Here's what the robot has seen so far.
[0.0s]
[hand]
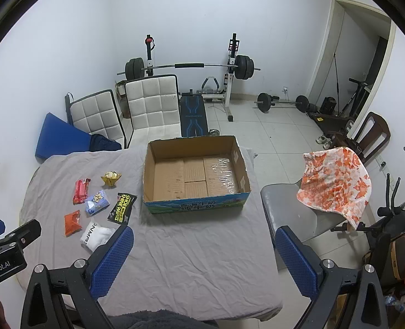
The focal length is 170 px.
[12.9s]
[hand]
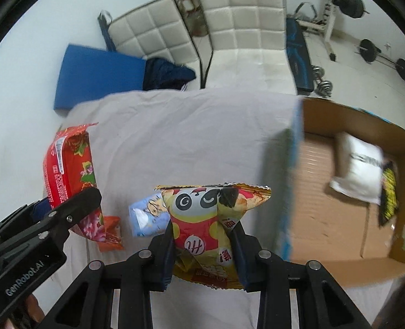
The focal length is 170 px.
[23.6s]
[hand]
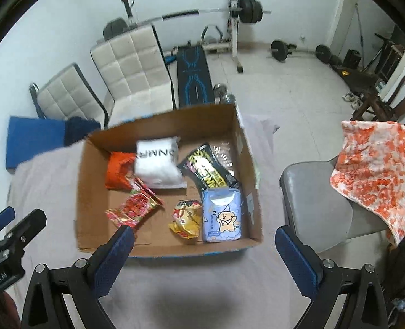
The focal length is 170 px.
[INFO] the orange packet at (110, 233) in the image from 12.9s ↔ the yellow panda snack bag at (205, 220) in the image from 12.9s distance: 0.3m
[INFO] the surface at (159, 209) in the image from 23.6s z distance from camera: 0.4m
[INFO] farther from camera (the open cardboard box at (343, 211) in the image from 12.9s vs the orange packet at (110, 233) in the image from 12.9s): the orange packet
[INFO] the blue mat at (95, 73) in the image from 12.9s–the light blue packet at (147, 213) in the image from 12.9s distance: 0.6m
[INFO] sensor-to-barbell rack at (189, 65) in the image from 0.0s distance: 1.7m
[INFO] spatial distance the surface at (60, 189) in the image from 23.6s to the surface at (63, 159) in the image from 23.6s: 0.1m
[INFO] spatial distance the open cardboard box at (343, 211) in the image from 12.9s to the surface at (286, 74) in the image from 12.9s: 0.7m
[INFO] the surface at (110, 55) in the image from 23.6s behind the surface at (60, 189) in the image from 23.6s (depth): 0.3m
